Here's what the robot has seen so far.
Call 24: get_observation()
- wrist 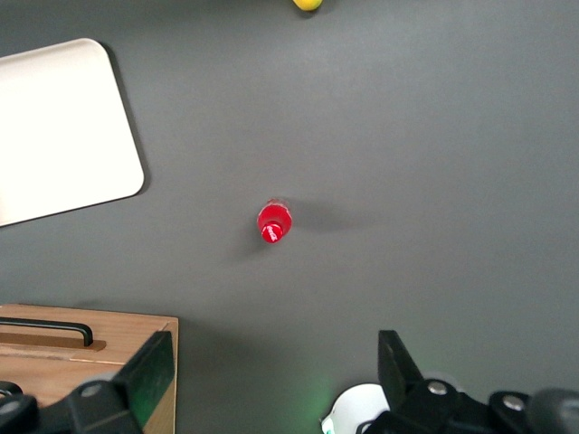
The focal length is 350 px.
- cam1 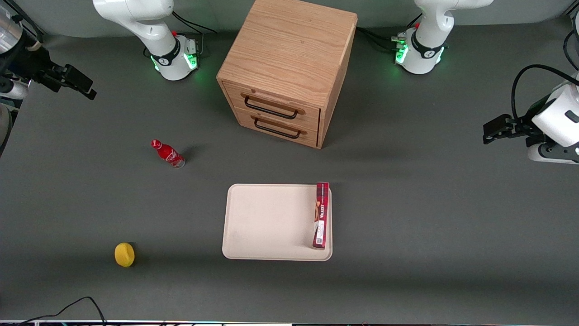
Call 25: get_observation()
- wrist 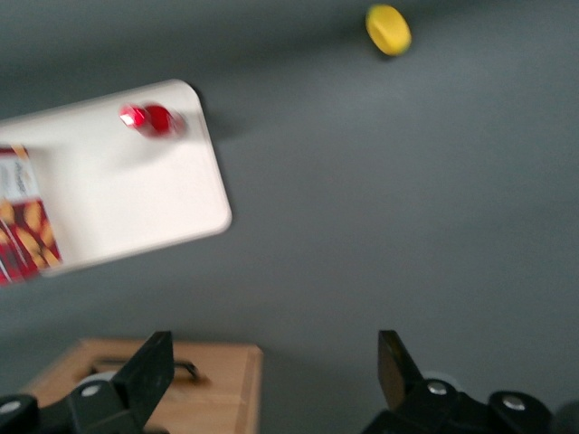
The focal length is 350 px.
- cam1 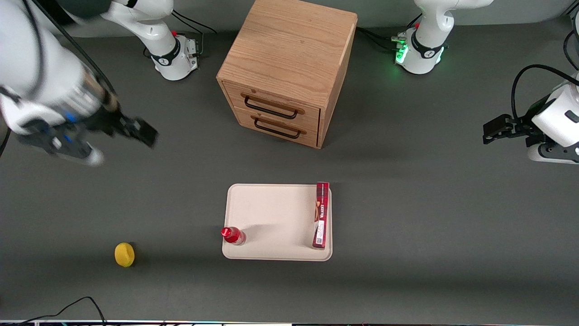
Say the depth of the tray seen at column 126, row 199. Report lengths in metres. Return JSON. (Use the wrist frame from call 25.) {"result_m": 0.614}
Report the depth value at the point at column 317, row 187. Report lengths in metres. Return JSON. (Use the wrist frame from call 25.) {"result_m": 0.637}
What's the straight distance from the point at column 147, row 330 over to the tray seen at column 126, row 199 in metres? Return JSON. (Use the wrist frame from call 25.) {"result_m": 0.252}
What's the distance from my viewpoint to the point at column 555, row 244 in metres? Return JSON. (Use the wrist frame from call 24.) {"result_m": 0.651}
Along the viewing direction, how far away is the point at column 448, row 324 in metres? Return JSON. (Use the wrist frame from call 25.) {"result_m": 0.702}
